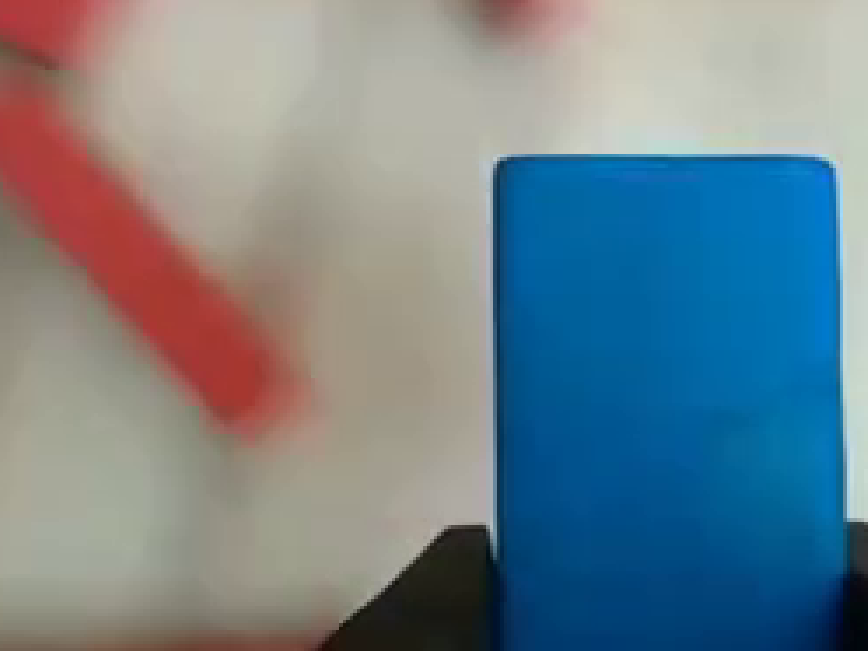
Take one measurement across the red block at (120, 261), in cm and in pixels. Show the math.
Real size ≈ 1.5 cm
Edges: (95, 285), (159, 225)
Size in the image = √((159 − 95)² + (285 − 225)²) = 88 px
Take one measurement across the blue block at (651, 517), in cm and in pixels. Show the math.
Real size ≈ 2.7 cm
Edges: (498, 519), (841, 515)
Size in the image = √((841 − 498)² + (519 − 515)²) = 343 px
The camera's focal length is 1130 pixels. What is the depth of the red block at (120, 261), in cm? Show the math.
Distance = focal length × real size ÷ size in the image = 1130 × 1.5 ÷ 88 = 19.3 cm
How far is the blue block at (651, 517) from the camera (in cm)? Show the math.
Distance = focal length × real size ÷ size in the image = 1130 × 2.7 ÷ 343 = 8.9 cm
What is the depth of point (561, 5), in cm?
22.0
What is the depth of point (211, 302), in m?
0.196
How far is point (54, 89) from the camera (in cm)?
20.6
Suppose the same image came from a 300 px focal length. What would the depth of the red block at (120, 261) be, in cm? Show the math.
Distance = focal length × real size ÷ size in the image = 300 × 1.5 ÷ 88 = 5.1 cm
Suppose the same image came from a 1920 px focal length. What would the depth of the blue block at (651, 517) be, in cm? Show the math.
Distance = focal length × real size ÷ size in the image = 1920 × 2.7 ÷ 343 = 15.1 cm
